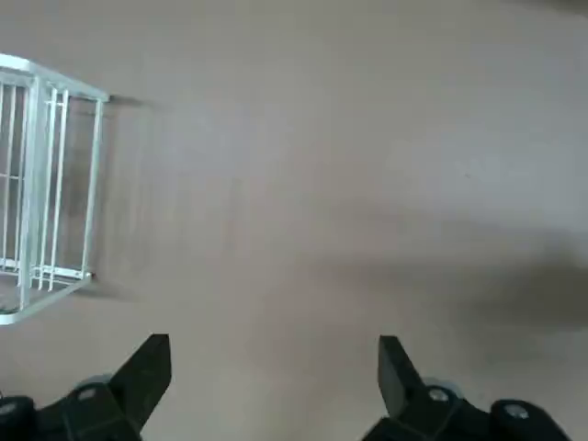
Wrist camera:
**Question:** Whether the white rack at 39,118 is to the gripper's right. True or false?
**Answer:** false

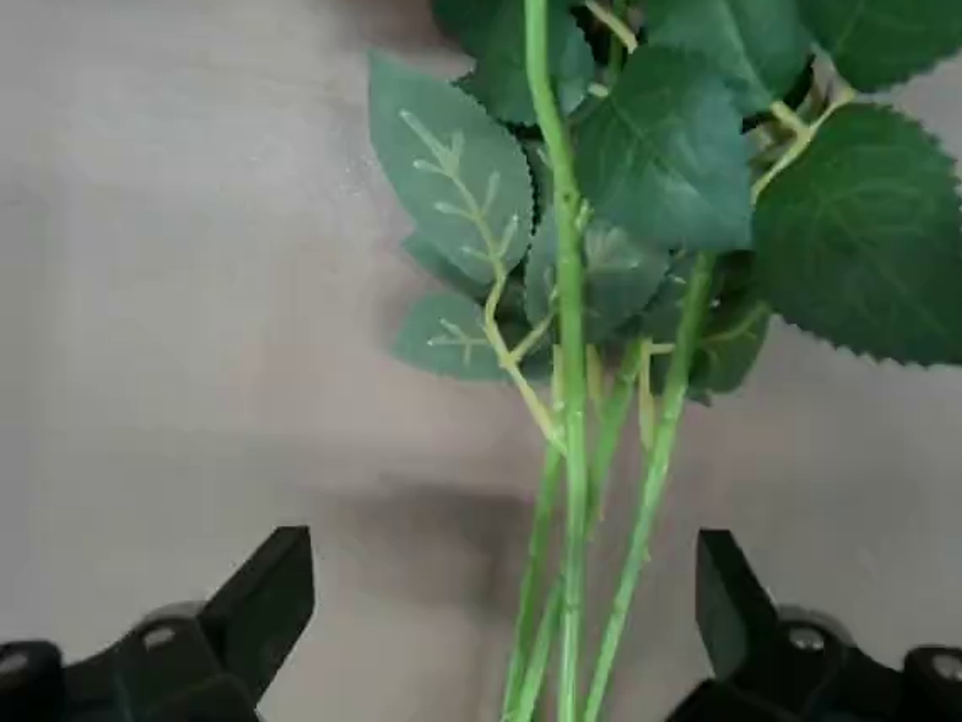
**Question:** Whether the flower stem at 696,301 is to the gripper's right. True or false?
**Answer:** true

